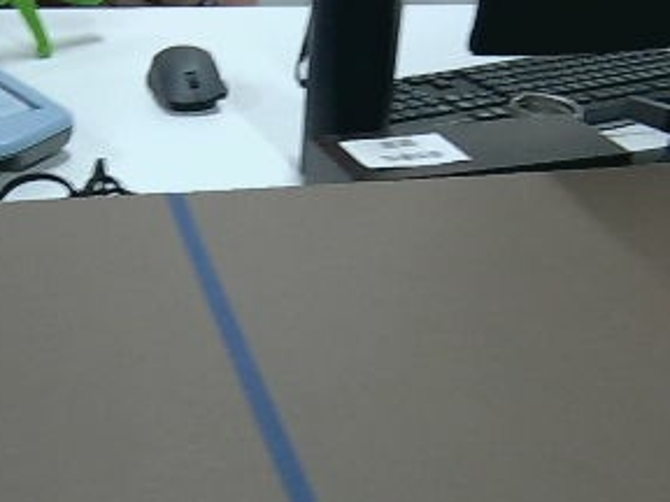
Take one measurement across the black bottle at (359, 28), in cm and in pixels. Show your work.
Real size ~ 6.5 cm
Edge pixels: (309, 25), (397, 31)
Apparent size = sqrt((397 - 309)**2 + (31 - 25)**2) = 88 px
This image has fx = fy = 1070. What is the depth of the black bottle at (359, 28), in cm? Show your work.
Depth = focal length * real size / apparent size = 1070 * 6.5 / 88 = 79.0 cm
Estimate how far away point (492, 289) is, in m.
0.533
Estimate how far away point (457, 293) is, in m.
0.529
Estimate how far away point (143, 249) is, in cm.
54.3
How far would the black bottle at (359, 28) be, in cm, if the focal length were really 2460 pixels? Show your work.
Depth = focal length * real size / apparent size = 2460 * 6.5 / 88 = 181.7 cm
